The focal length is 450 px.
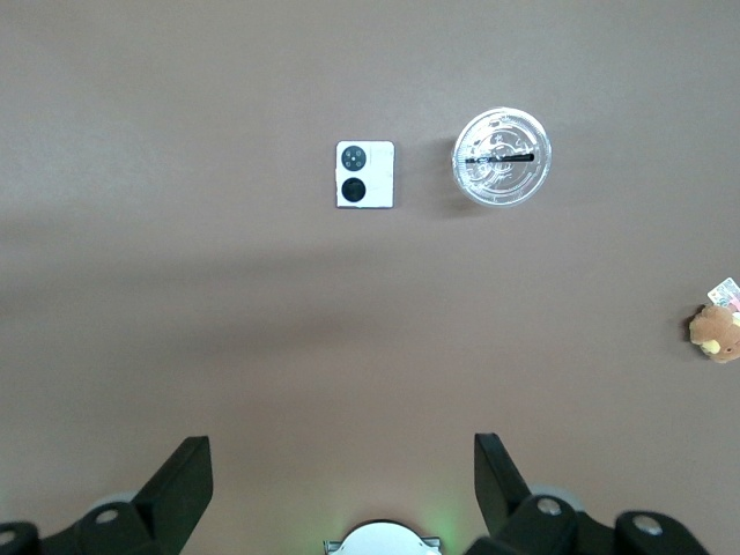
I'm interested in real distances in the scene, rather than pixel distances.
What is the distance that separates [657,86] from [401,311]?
0.431 metres

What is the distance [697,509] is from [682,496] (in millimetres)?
33

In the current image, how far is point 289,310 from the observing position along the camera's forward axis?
2.092 ft

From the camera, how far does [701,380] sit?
0.636 metres

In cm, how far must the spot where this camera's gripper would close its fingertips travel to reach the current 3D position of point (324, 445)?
56.1

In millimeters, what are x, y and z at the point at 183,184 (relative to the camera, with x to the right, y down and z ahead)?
(-257, -128, 603)

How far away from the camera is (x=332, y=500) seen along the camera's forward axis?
708 millimetres

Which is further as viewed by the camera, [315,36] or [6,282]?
[6,282]

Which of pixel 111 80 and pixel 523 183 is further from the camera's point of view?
pixel 111 80

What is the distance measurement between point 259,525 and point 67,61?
0.731 m

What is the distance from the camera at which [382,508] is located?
2.321 feet

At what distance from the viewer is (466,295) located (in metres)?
0.622

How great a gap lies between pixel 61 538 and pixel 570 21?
65.1cm

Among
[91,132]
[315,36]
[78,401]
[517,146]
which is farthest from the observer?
[78,401]

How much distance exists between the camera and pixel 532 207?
0.591 metres

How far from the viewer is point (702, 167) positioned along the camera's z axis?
56.9 centimetres

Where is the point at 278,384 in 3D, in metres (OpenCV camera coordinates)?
(-0.141, 0.156, 0.665)

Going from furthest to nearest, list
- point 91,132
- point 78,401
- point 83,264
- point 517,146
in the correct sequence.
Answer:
point 78,401 > point 83,264 > point 91,132 > point 517,146

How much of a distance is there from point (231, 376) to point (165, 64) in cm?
43.5

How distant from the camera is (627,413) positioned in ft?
2.138

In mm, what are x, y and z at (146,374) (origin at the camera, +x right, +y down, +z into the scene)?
(-342, 143, 671)

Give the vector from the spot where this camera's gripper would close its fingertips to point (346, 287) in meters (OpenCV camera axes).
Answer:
(-0.026, -0.049, 0.462)

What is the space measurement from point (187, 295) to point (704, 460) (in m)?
0.802

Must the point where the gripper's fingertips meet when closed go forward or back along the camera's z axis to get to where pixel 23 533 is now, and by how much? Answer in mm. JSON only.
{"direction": "back", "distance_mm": 67}

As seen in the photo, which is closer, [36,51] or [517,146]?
[517,146]

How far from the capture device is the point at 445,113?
22.37 inches

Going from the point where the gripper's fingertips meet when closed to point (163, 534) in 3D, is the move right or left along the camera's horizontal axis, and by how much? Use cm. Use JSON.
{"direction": "left", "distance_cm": 4.4}
